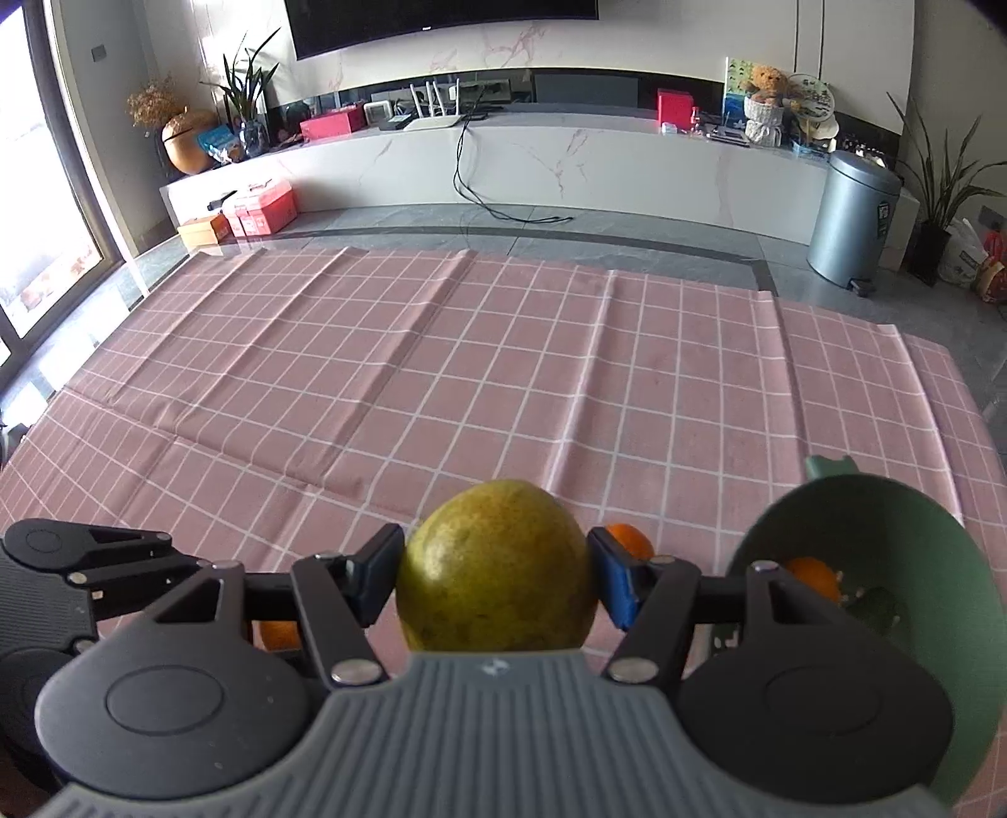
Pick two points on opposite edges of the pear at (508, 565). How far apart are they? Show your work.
Real size ≈ 4.8 cm
Edge pixels: (399, 568), (590, 563)
Size in the image = √((590 - 399)² + (568 - 563)²) = 191 px
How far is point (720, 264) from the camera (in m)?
1.25
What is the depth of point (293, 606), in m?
0.08
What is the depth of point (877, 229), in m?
0.96
